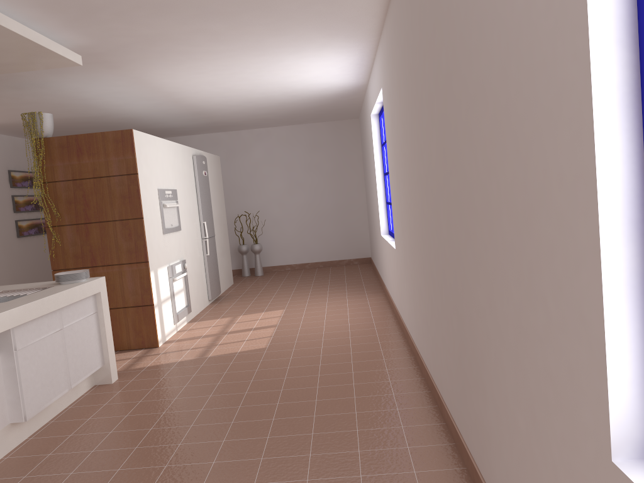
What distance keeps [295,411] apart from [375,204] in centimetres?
425

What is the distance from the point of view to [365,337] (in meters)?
4.81

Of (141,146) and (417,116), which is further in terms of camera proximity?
(141,146)

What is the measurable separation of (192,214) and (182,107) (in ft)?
4.49

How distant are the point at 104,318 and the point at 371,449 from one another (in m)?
2.38

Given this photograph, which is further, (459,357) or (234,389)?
(234,389)

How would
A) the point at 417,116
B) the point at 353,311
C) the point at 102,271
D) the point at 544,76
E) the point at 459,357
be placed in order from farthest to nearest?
the point at 353,311 → the point at 102,271 → the point at 417,116 → the point at 459,357 → the point at 544,76

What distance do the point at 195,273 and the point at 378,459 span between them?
4.45 meters

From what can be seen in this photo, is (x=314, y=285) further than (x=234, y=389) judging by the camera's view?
Yes

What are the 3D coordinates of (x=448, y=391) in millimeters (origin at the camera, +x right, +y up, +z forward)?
(639, -761, 2828)

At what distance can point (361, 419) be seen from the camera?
10.1ft

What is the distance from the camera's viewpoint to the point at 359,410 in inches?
127

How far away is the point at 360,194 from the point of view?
9.66m

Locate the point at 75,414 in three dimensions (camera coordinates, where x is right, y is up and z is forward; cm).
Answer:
(-159, -111, 360)

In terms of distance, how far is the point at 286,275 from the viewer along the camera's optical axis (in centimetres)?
914

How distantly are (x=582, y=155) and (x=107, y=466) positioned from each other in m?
2.69

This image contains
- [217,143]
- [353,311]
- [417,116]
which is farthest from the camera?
[217,143]

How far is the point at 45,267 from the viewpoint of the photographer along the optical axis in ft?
27.8

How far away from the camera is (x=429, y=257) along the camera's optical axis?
305 cm

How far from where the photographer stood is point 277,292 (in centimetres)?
755

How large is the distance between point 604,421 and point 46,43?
149 inches

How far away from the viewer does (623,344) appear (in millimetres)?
1017

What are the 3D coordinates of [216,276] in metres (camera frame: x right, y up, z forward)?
(-1.40, -0.46, 7.38)
